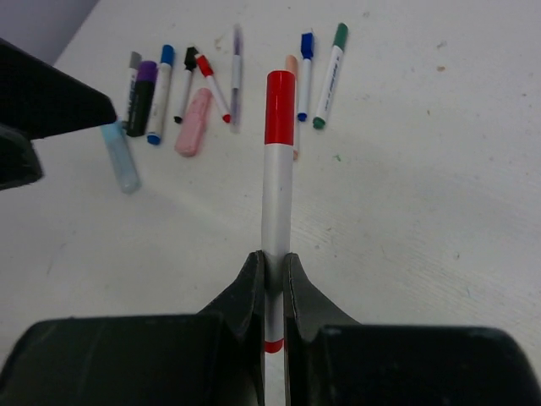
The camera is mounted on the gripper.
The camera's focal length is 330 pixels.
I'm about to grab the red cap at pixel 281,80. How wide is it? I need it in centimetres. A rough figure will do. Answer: around 1 centimetre
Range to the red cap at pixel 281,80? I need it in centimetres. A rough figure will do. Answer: around 14 centimetres
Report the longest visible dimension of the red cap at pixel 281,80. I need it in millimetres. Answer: around 30 millimetres
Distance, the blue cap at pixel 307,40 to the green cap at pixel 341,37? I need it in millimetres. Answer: around 36 millimetres
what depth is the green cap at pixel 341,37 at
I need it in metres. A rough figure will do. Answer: around 0.35 metres
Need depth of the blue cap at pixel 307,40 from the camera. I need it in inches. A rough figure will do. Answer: around 14 inches
